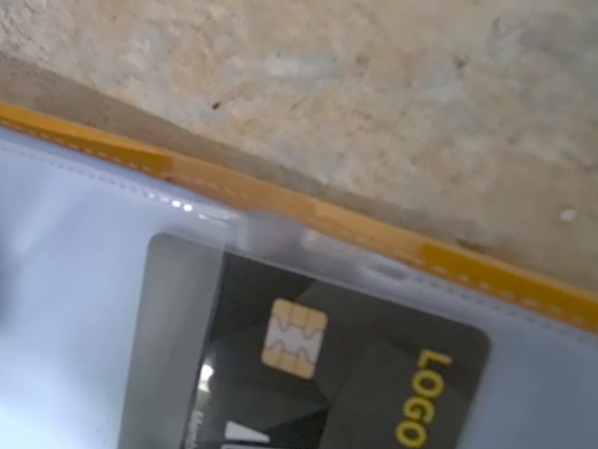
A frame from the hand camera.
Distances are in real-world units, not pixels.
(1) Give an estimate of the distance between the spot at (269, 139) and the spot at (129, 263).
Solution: ~3.4 cm
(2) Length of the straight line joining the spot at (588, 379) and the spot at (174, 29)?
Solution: ~8.4 cm
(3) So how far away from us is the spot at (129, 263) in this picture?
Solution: ~11.0 cm
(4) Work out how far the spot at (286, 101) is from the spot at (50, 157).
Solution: ~4.9 cm
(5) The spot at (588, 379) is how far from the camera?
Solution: ~9.5 cm
